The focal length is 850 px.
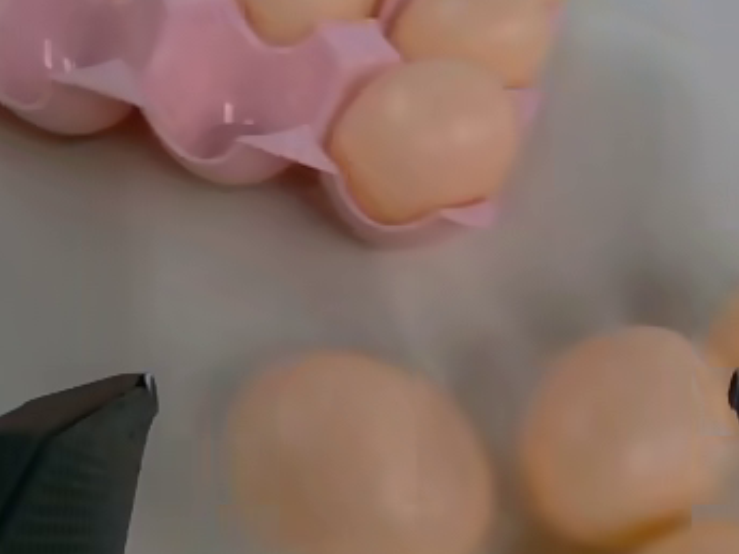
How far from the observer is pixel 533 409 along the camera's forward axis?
15.8 cm

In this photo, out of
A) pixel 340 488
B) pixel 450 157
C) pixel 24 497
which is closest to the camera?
pixel 24 497

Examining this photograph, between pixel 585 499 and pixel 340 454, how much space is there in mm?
45

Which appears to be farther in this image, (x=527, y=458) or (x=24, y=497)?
(x=527, y=458)

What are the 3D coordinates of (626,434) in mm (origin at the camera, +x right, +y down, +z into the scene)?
(46, 28, 149)

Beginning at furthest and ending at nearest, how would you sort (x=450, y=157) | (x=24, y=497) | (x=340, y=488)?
1. (x=450, y=157)
2. (x=340, y=488)
3. (x=24, y=497)

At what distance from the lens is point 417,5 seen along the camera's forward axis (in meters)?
0.226

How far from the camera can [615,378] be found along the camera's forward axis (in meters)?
0.155

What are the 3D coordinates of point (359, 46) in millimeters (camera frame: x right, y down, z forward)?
(-2, -56, 212)

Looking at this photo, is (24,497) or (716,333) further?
(716,333)

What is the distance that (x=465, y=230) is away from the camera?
22.1cm

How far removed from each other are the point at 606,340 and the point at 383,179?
0.213ft

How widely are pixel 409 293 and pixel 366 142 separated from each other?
0.121 feet

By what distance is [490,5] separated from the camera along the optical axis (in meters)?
0.222

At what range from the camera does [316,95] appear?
207 mm

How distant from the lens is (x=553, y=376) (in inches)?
6.31

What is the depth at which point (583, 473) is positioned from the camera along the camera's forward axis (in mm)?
149

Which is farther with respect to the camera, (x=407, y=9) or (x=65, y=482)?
(x=407, y=9)

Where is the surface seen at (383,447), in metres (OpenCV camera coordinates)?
(0.002, 0.029, 0.141)

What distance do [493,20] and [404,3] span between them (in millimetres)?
27

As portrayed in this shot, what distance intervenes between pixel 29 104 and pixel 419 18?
0.327 feet

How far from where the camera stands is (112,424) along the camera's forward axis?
0.089 metres

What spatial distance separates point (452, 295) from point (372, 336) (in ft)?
0.079
